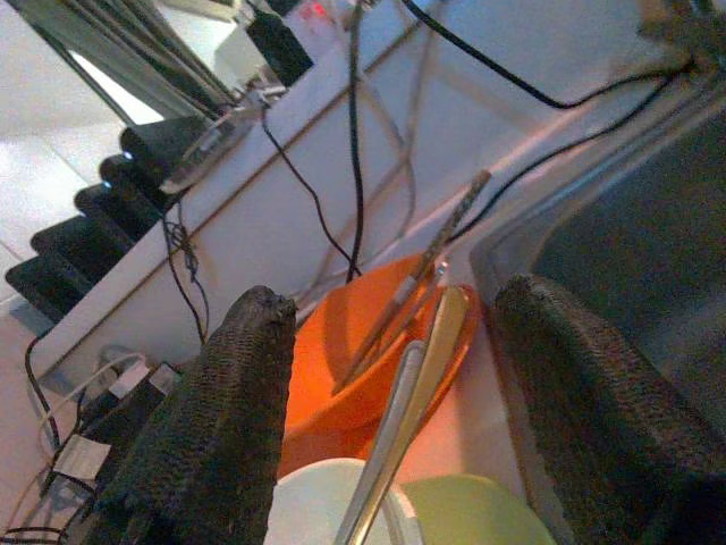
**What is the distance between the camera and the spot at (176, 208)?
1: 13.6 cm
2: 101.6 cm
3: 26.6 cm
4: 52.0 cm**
4

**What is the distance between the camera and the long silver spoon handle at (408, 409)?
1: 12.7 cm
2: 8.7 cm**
1

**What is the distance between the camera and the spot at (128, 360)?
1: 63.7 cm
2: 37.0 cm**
1

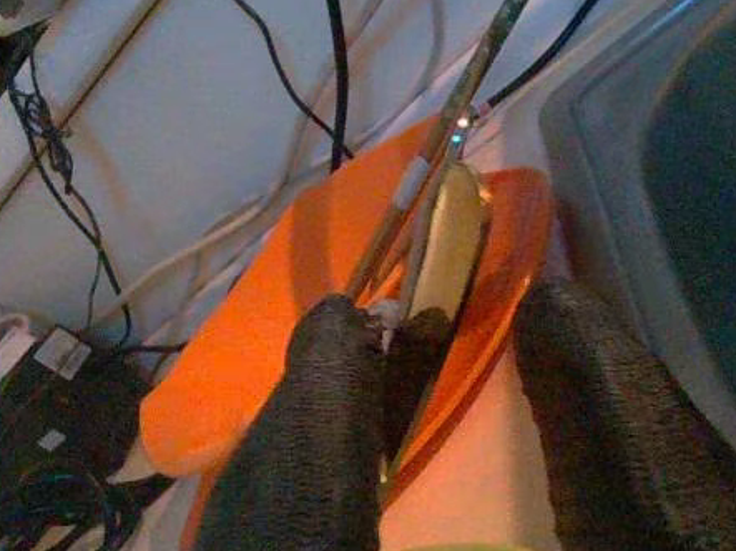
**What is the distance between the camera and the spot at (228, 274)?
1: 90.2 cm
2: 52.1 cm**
2

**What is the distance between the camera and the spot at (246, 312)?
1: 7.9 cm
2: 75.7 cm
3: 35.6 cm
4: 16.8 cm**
3

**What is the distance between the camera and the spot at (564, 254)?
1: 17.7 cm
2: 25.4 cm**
2

